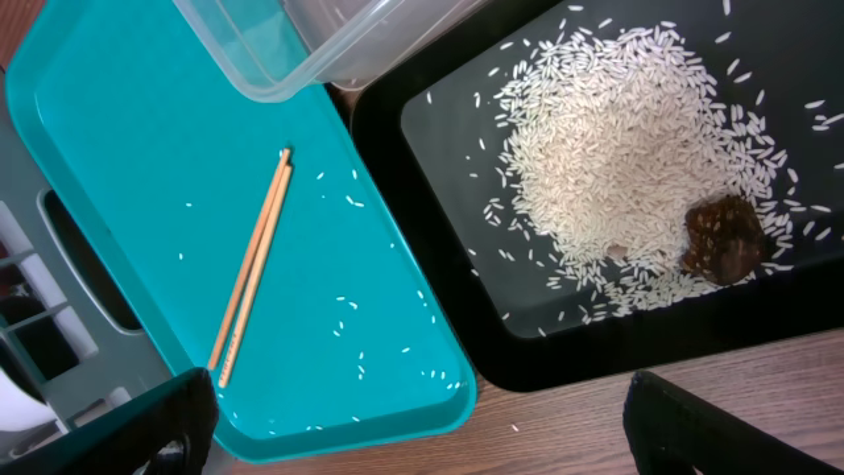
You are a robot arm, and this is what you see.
Operator: Please state the horizontal and vertical adjustment that aligns the gripper's axis with the chopstick at pixel (285,153). Give it in cm.
Robot: 9.2 left, 0.1 up
Operator: Am I to the right of the black tray at pixel (774,309), meaning I should slide left? Write 1 for yes and 0 for no.
Robot: 0
Operator: What's the fingertip-to-target distance if the target is the teal tray at pixel (148,139)? Give it in cm. Just the number.
Robot: 34.5
Operator: how far ahead along the gripper direction is the chopstick at pixel (285,153)
Give it in cm. Just the number.
Robot: 21.6
Operator: How far forward until the jaws are level with the black tray at pixel (774,309)? Give it in cm. Just the number.
Robot: 10.3
